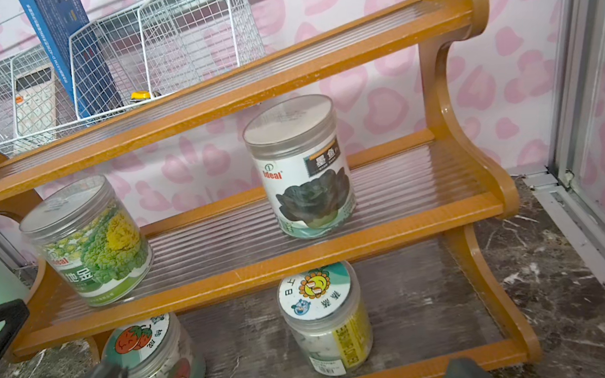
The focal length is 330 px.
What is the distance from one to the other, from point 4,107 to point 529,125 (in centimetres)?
88.8

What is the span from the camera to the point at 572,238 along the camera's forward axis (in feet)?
1.439

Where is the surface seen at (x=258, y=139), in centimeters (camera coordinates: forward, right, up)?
(28.4, -3.9, 3.9)

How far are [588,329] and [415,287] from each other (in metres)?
0.162

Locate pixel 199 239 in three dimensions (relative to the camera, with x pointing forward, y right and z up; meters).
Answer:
(0.377, -0.120, -0.054)

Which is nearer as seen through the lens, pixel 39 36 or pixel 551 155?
pixel 39 36

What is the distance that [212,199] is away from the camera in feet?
2.166

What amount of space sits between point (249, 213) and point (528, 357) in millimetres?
299

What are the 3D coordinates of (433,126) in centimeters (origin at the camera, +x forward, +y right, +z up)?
(38.1, 14.3, 6.4)

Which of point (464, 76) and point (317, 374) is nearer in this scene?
point (317, 374)

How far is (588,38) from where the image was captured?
1.467 ft

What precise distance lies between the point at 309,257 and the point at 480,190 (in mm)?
158

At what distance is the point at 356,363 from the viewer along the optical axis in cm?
35.6

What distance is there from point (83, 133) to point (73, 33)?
6.38 inches

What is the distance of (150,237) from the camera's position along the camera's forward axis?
1.345ft

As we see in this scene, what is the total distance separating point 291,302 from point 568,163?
0.483 meters

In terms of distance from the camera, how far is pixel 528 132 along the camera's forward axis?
1.804 feet

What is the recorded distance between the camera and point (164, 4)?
452 millimetres

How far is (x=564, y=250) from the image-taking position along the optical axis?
0.419 m

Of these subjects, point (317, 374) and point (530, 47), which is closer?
point (317, 374)

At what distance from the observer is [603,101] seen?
0.470 m

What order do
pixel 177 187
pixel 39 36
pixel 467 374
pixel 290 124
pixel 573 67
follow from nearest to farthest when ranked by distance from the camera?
pixel 467 374 < pixel 290 124 < pixel 39 36 < pixel 573 67 < pixel 177 187

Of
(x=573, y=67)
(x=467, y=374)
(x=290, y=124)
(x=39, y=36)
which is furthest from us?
(x=573, y=67)
